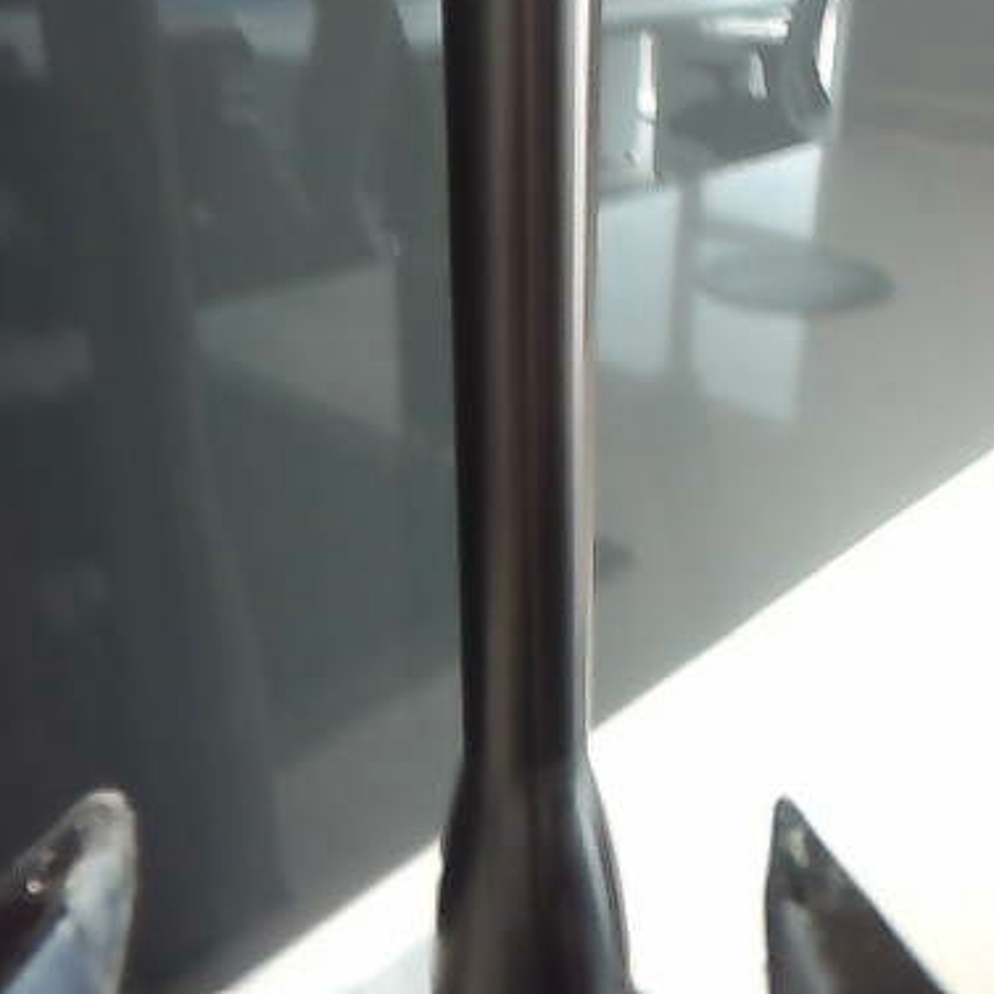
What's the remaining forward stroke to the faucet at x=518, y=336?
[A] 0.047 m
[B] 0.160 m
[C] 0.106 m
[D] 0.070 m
C
